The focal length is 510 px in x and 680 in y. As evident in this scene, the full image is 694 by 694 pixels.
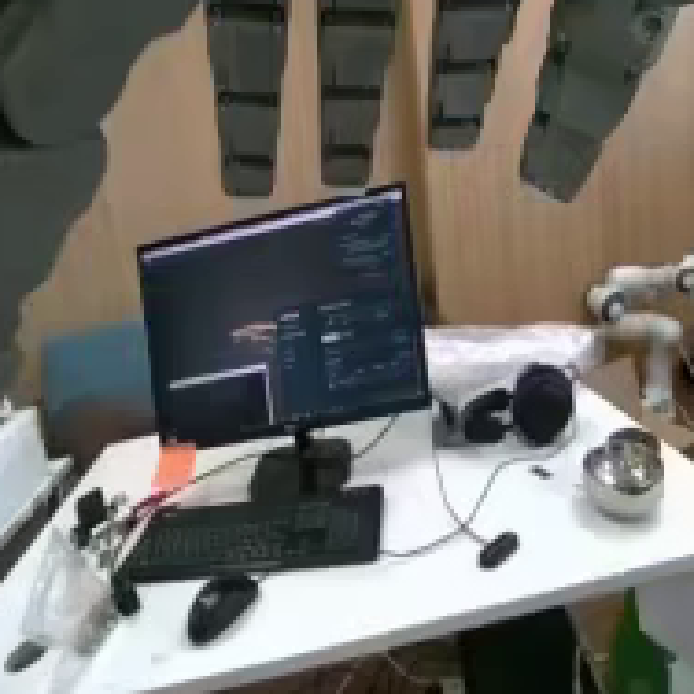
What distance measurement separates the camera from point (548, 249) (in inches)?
94.87

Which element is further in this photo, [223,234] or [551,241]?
[551,241]

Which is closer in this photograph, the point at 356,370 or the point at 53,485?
the point at 356,370

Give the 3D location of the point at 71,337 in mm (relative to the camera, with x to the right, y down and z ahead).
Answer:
(-1351, -35, 2437)

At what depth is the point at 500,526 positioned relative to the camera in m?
0.784

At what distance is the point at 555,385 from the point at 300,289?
0.495 m

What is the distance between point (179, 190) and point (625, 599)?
2245 mm

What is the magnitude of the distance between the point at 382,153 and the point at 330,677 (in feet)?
5.827

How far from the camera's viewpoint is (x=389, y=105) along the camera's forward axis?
2483 mm

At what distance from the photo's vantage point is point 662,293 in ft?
8.310

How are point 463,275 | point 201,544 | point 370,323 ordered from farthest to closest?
1. point 463,275
2. point 370,323
3. point 201,544

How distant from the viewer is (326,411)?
0.981 metres

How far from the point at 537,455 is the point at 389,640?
1.383 feet

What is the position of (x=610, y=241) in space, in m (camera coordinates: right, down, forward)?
(1.362, -0.412, 2.621)

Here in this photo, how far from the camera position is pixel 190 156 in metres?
2.493

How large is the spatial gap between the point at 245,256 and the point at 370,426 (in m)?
0.414

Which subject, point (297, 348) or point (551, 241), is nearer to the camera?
point (297, 348)

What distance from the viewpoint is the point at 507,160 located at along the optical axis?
232.3 cm

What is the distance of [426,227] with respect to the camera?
2399mm

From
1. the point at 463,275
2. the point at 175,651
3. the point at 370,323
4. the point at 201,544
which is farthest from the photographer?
the point at 463,275

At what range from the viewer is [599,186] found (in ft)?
8.445

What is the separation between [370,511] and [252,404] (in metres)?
0.291

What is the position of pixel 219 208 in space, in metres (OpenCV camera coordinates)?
(-0.647, -0.531, 2.531)
